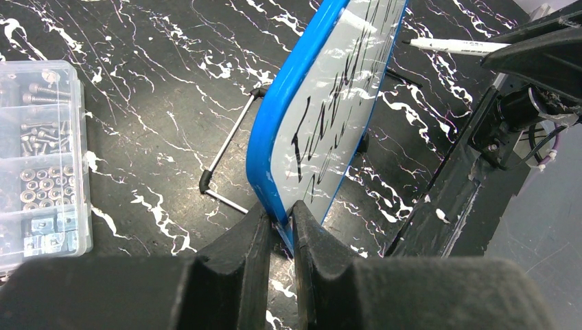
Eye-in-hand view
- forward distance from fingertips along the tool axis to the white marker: 0.143 meters.
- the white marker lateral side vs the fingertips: Right.
